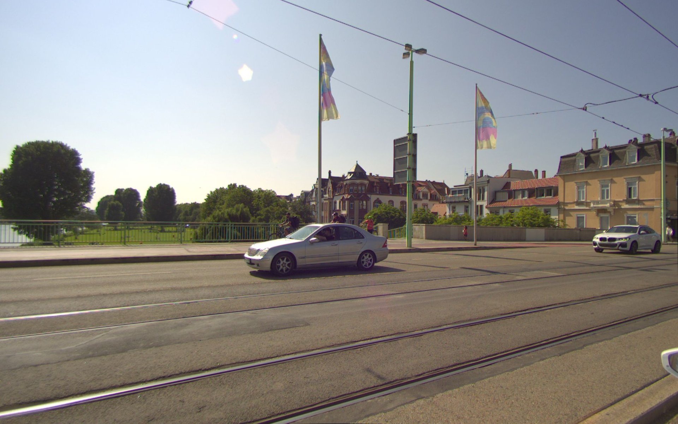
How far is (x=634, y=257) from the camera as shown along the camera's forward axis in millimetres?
14602

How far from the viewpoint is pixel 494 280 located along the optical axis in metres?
8.32

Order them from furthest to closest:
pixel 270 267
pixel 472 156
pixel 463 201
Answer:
pixel 463 201 → pixel 472 156 → pixel 270 267

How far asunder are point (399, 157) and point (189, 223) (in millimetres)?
12099

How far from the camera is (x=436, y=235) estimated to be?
2645cm

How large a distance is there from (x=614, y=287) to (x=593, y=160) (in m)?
44.4

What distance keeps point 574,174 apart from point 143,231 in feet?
163

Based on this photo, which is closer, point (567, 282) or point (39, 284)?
point (39, 284)

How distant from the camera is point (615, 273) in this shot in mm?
9876

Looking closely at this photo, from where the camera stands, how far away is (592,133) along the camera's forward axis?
4971 cm

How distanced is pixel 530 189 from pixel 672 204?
16.7 metres

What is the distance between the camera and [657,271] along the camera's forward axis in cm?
1048

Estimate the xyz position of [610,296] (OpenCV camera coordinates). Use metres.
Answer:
(5.20, 1.52, 6.73)

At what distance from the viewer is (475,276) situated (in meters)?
8.83

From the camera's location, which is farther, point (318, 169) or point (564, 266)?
point (318, 169)

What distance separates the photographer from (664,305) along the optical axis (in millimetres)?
6310

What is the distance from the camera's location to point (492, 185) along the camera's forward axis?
5949cm

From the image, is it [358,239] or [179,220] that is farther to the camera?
[179,220]

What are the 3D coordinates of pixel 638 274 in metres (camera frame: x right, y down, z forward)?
(8.32, 1.61, 9.74)

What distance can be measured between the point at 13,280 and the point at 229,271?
4617 mm

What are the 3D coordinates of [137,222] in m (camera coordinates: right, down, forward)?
(-9.83, 0.35, 16.79)

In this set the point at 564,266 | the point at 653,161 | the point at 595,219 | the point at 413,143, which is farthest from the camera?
the point at 595,219

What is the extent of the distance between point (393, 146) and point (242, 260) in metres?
12.0
